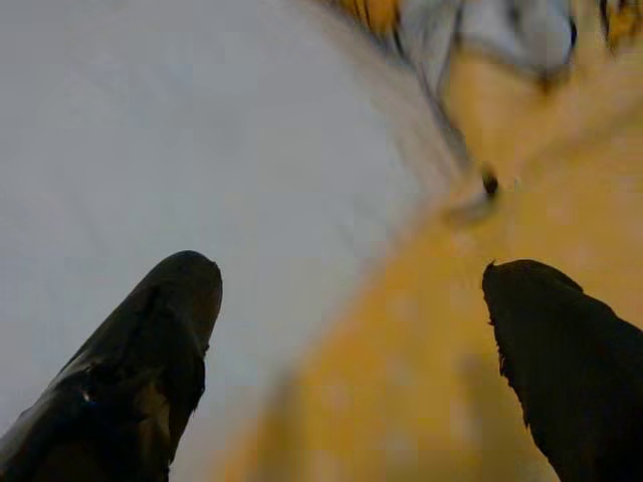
- how far apart the yellow duvet at pixel (501, 201) and pixel (398, 270)
Roughly is fine. Tell me briefly.
- Looks like 60 millimetres.
- how far apart pixel (432, 122) and pixel (284, 44)
Roughly is fine. Tell me briefly.
- Looks like 149 millimetres.
- how far apart pixel (530, 145) and pixel (110, 236)
Roughly is fine. Tell me briefly.
- Looks like 222 millimetres.
- how far apart pixel (459, 104) and pixel (594, 147)
Roughly is fine. Tell me briefly.
- Looks like 78 millimetres.
- Order pixel (432, 122) and pixel (398, 270) by distance to the camera: which is closest? Answer in a sentence.
- Pixel (398, 270) is in front.
